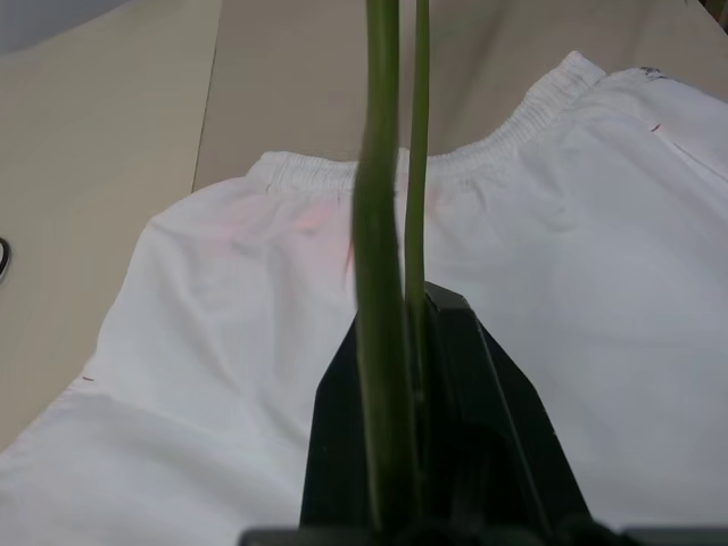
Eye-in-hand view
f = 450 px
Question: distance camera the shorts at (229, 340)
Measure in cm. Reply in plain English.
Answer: The range from the camera to the shorts at (229, 340) is 26.9 cm.

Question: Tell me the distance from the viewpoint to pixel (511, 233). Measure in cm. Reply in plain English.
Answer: In camera coordinates, pixel (511, 233) has a depth of 24.2 cm.

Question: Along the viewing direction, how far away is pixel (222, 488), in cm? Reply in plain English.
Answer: From the lens, pixel (222, 488) is about 22.8 cm away.

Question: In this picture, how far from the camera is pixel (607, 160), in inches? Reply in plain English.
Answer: In this image, the depth of pixel (607, 160) is roughly 9.3 in.

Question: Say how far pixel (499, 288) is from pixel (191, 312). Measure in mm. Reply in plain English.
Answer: The distance from pixel (499, 288) to pixel (191, 312) is 193 mm.

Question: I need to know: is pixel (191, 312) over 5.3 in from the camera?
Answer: Yes

